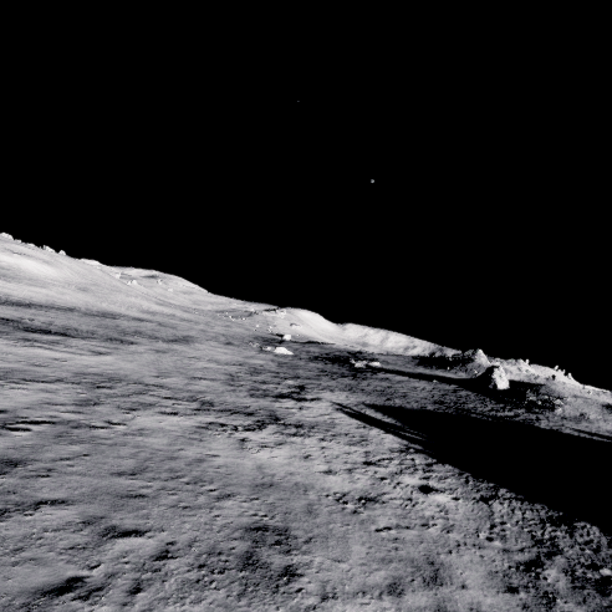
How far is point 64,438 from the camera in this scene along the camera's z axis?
14.5 metres

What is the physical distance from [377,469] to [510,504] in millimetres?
6437

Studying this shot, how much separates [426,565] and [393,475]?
788 centimetres

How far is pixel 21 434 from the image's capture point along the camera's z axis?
45.3ft

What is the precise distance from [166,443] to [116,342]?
2510cm

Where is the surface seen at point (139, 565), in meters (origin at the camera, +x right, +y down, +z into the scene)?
(-3.87, 6.02, 9.22)

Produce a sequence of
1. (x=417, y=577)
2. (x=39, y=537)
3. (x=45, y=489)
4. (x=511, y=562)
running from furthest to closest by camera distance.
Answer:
(x=511, y=562) > (x=417, y=577) > (x=45, y=489) > (x=39, y=537)

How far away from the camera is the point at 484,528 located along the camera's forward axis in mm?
17232

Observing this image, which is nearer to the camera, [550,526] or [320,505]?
[320,505]

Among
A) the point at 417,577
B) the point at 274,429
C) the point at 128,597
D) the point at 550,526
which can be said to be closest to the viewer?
the point at 128,597

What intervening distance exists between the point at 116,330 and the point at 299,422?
30677 mm

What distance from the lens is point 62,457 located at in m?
13.1

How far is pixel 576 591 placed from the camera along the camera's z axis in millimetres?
13882

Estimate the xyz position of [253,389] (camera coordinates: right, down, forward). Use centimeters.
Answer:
(-454, 711, 3353)

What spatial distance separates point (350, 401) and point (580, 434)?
21333 mm

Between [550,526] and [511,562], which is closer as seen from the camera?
[511,562]

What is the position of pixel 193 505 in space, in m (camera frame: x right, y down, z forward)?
(-3.56, 6.27, 12.51)

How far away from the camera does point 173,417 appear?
20505 mm

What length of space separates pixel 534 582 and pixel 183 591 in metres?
11.6

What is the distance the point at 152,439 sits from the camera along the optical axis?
1676 centimetres

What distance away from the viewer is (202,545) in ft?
35.0

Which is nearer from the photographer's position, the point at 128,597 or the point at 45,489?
the point at 128,597

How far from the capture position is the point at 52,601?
7.55m
